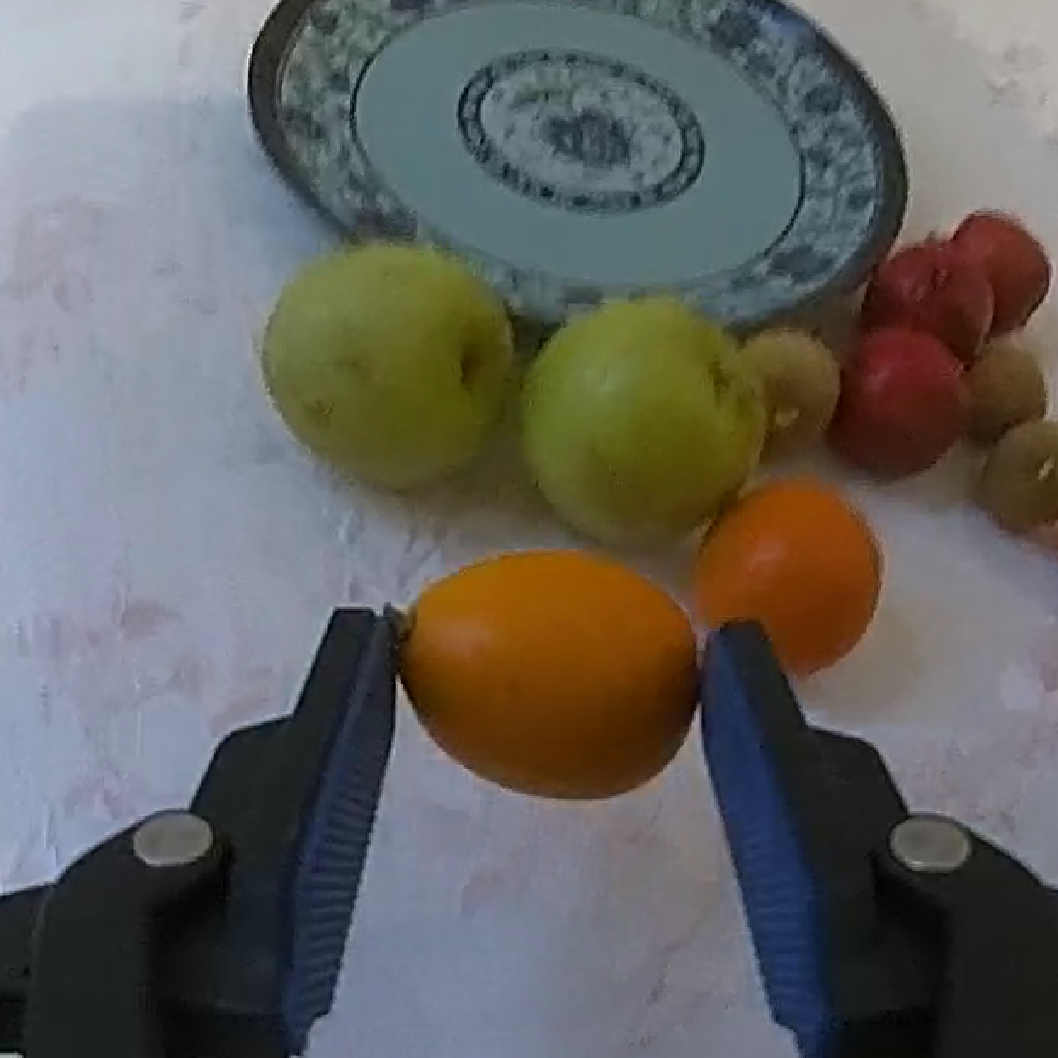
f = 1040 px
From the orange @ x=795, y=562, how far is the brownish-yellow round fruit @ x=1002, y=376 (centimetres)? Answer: 9 centimetres
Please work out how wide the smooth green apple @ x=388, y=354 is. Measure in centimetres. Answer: 5 centimetres
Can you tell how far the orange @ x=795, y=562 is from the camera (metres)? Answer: 0.17 metres
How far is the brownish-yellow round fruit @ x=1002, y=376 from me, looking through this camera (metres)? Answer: 0.23 metres
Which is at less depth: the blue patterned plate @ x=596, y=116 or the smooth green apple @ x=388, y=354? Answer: the smooth green apple
